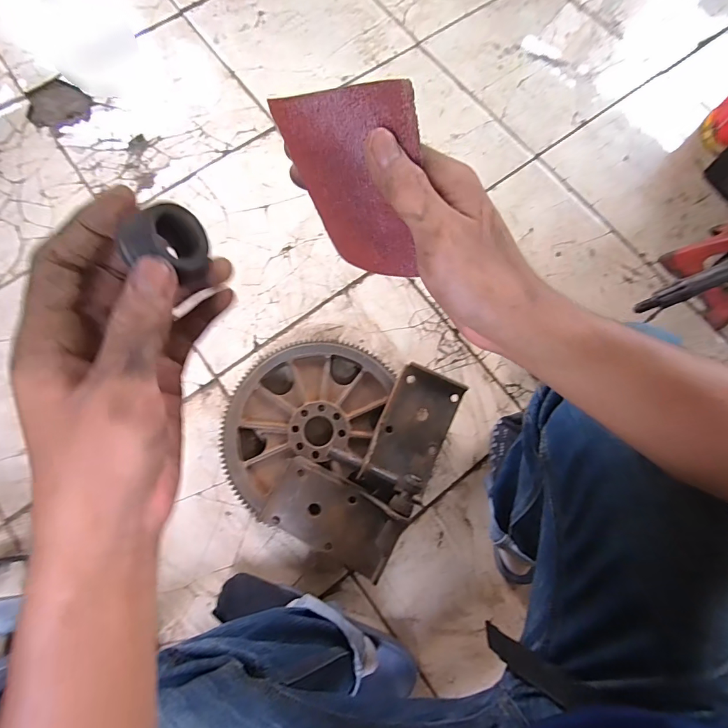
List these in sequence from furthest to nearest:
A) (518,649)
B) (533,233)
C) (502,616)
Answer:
(533,233) > (502,616) > (518,649)

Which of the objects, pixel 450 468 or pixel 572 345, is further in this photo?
pixel 450 468

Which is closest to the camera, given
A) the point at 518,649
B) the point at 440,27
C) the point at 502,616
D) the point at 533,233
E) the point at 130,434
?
the point at 130,434

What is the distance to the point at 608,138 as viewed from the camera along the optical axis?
0.870 meters

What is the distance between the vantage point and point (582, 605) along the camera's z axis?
34.8 cm

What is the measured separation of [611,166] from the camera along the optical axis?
851 mm

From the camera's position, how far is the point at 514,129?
87.8cm

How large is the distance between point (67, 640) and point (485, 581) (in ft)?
2.083

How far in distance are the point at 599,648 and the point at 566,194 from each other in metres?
0.798

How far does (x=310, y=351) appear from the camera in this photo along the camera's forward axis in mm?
709

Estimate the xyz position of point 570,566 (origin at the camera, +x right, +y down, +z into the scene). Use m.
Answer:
(0.178, 0.174, 0.353)

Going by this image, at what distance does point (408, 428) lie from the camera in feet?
2.157

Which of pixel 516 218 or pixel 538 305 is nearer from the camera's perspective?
pixel 538 305

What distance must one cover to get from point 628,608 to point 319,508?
40.8 cm

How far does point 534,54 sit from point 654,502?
1051 millimetres

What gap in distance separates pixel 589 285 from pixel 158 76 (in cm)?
103.4

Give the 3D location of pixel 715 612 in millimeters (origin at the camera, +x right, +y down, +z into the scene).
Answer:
(263, 187, 307)

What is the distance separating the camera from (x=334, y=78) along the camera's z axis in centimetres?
89.7

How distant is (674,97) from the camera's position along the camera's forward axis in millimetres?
1250

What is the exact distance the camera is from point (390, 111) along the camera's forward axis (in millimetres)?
185

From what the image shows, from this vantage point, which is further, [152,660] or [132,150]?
[132,150]

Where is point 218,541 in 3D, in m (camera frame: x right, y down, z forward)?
(-0.236, 0.289, 0.669)
